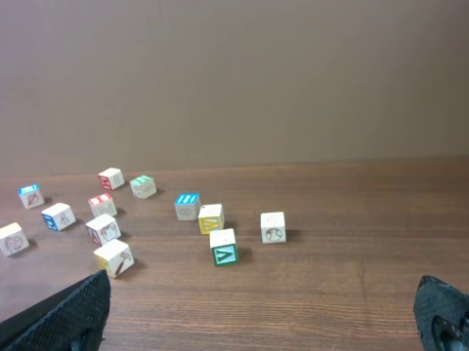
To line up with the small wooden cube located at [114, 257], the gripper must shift left.
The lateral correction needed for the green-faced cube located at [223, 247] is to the left.
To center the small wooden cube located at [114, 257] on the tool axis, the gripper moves 17.4 centimeters left and 17.0 centimeters down.
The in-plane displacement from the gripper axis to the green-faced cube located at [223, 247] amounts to 4.8 centimeters left and 15.9 centimeters down.
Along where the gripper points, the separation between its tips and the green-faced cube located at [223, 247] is 22.9 centimeters.
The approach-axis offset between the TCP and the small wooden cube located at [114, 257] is 22.1 centimeters.
